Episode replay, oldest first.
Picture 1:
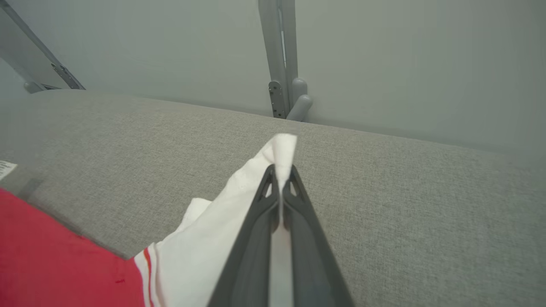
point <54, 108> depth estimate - 13.8in
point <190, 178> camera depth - 8.7in
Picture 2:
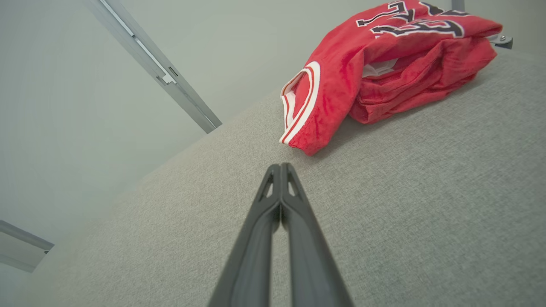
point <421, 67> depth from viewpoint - 7.6in
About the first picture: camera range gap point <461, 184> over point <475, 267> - 1.9in
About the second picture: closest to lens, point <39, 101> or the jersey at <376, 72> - the jersey at <376, 72>
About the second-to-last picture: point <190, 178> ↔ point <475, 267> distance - 10.0in
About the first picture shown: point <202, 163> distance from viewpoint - 9.2in
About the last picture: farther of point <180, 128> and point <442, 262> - point <180, 128>
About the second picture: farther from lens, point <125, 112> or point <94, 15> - point <125, 112>
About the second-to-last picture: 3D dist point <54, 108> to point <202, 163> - 13.1in
